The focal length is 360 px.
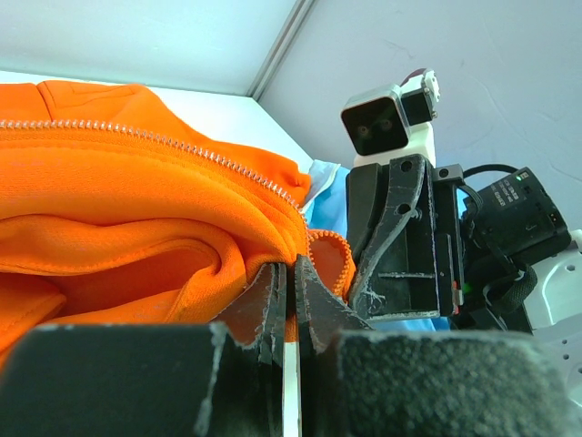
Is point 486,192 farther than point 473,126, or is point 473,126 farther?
point 473,126

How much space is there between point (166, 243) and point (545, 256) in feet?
0.929

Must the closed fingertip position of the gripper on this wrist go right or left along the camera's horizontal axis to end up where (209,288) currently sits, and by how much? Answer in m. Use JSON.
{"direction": "left", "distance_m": 0.029}

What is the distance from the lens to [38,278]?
134 millimetres

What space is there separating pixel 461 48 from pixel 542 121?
191 mm

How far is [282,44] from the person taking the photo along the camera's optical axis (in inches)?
33.20

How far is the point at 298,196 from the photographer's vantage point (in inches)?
23.44

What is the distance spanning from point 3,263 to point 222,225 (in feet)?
0.241

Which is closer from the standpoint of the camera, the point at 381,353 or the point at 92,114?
the point at 381,353

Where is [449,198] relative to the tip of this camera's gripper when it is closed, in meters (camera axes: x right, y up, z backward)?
(0.103, 0.033, -0.082)

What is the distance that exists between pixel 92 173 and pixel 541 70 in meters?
0.698

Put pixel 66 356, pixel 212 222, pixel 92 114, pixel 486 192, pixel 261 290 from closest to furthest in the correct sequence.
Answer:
pixel 66 356
pixel 261 290
pixel 212 222
pixel 486 192
pixel 92 114

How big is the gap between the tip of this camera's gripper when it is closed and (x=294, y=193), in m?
0.454

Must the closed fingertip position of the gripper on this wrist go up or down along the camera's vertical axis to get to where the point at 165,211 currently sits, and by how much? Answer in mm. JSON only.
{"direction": "up", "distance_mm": 22}

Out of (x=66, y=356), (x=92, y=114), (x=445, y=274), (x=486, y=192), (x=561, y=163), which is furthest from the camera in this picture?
(x=561, y=163)

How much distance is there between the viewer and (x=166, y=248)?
0.428 feet

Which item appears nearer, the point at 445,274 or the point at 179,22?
the point at 445,274

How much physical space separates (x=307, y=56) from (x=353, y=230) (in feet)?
2.394

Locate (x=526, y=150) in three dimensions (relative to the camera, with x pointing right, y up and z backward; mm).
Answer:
(405, 123, -606)

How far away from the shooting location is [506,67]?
0.602 meters

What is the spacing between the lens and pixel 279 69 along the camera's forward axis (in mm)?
883

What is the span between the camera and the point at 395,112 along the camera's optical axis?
246mm

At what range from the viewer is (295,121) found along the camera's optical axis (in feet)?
2.891

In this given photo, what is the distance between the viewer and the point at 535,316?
29.8 centimetres

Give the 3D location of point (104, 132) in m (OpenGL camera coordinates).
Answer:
(-0.063, 0.030, -0.119)

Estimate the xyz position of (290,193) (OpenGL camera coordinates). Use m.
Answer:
(-0.001, 0.048, -0.597)

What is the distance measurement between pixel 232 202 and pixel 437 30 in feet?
2.301
